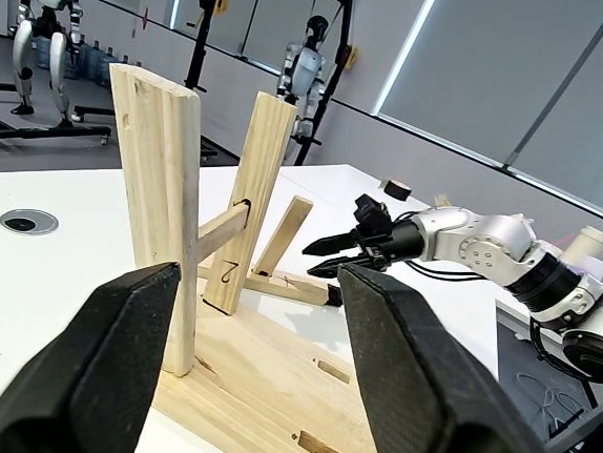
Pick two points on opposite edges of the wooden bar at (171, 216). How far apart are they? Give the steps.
Physical size ≈ 3.9 cm
Opposite edges: (130, 222), (197, 213)
Size in the image = √((197 - 130)² + (222 - 213)²) = 68 px
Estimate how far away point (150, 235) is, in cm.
18.4
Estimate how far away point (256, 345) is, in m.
0.317
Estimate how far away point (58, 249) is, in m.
0.366
